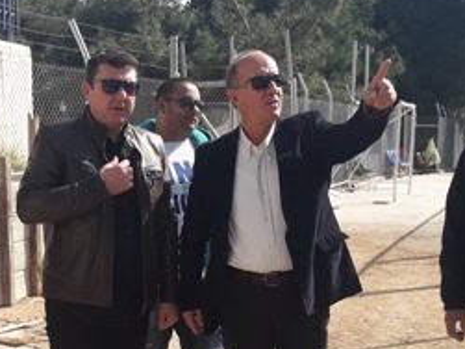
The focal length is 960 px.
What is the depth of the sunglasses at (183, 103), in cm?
399.1
